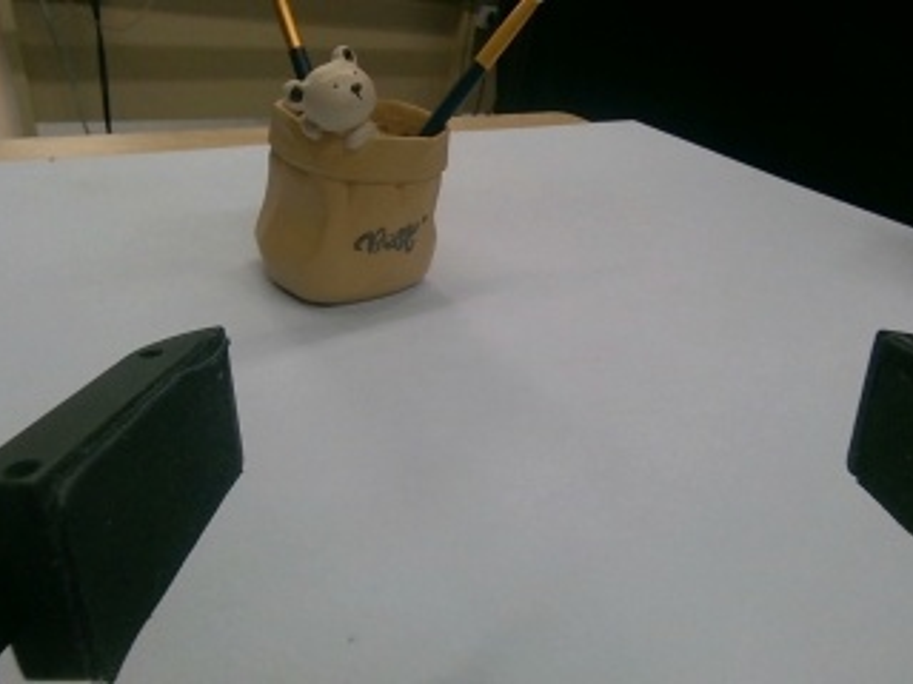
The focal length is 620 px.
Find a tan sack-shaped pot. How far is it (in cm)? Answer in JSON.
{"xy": [346, 226], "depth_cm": 26.0}
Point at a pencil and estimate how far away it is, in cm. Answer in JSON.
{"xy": [292, 38], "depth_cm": 27.1}
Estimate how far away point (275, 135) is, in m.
0.259
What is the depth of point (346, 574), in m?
0.170
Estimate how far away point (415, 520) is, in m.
0.191
